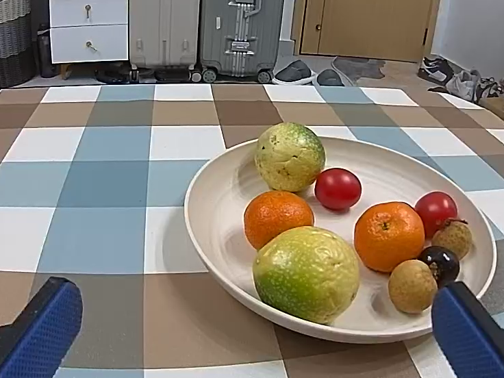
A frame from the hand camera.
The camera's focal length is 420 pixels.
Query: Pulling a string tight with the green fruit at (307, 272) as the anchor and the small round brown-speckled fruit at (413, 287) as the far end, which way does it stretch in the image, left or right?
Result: right
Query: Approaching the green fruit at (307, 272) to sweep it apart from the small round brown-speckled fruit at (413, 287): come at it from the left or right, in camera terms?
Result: right
